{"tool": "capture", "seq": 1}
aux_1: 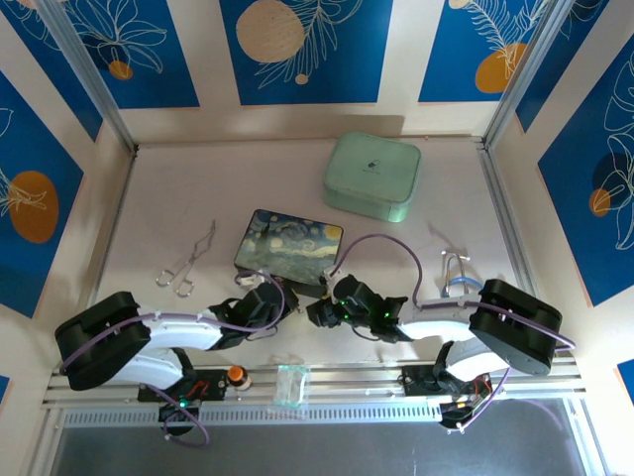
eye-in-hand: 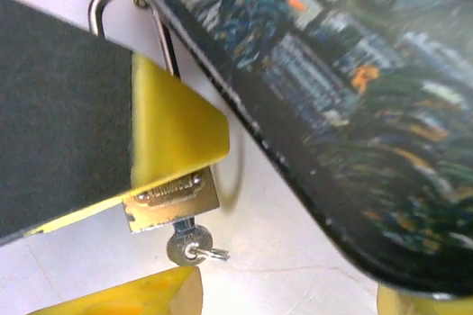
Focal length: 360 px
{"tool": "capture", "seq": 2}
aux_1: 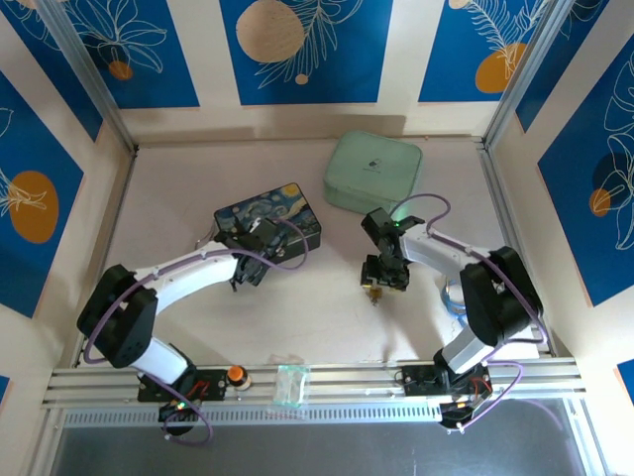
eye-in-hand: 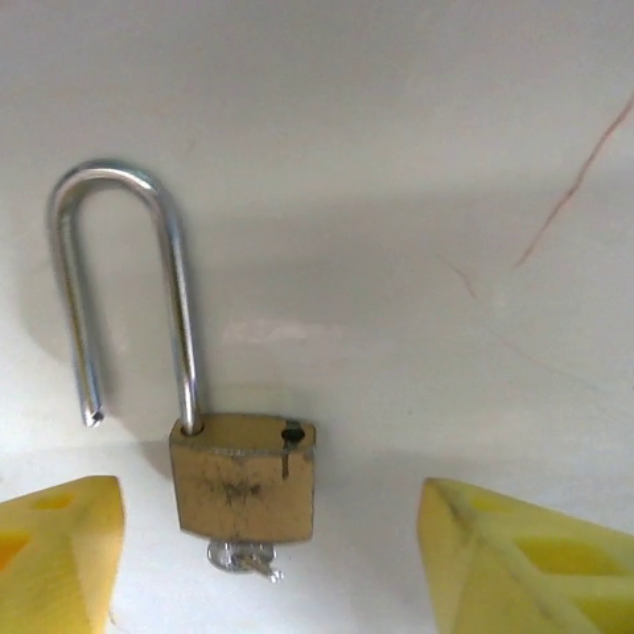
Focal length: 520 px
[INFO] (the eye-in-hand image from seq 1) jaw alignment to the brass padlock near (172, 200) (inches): left by 1.5; up by 0.4
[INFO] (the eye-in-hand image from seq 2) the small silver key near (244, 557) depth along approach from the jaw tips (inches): 0.5
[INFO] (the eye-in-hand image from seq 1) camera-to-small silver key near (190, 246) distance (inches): 4.9
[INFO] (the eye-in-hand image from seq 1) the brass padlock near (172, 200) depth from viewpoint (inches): 4.4
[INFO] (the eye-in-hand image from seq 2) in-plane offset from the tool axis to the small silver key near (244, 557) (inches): left by 0.2; down by 1.3
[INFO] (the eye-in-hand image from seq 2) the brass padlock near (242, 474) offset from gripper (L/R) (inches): left by 0.2
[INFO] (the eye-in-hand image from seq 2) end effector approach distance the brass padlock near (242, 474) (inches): 0.4
